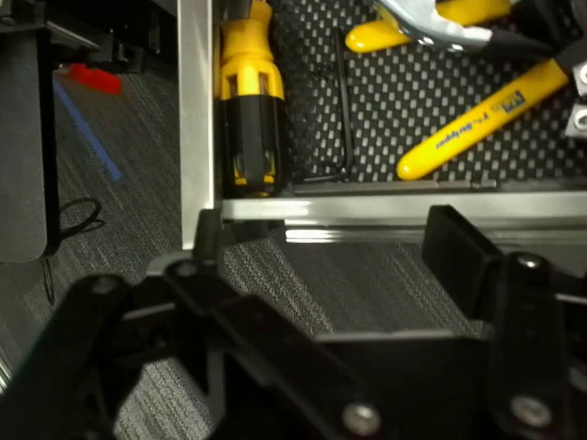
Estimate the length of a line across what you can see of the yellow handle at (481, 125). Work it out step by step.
Real size ≈ 1.6 cm
Edge pixels: (471, 108), (488, 135)
Size in the image = √((488 - 471)² + (135 - 108)²) = 32 px
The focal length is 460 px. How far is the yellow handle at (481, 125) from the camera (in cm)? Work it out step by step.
Distance from the camera = focal length · real size / size in the image = 460 · 1.6 / 32 = 23.0 cm
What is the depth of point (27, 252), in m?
0.335
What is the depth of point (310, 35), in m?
0.264
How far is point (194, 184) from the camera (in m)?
0.221
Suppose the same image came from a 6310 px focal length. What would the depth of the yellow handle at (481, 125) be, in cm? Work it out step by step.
Distance from the camera = focal length · real size / size in the image = 6310 · 1.6 / 32 = 315.5 cm
